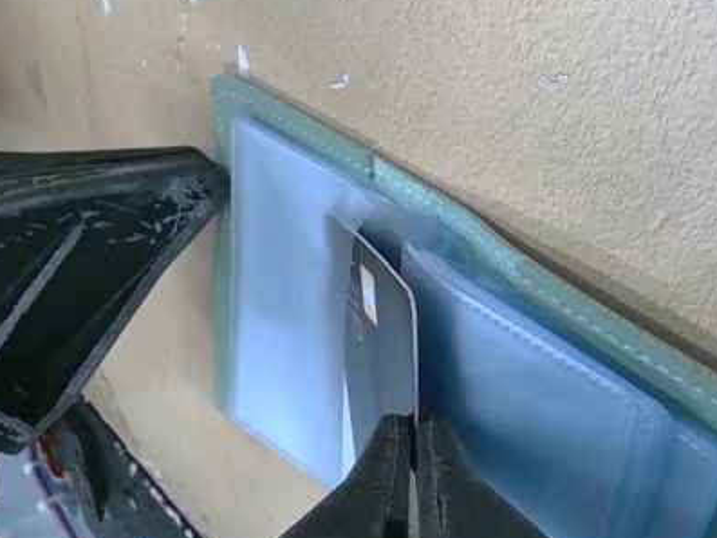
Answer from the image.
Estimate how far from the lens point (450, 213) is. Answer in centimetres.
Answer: 15
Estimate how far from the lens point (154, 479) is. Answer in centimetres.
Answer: 38
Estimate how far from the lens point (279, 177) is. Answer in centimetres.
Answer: 19
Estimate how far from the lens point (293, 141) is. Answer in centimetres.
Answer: 18
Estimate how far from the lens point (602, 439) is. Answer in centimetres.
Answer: 13
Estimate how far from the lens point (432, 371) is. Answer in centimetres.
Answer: 15
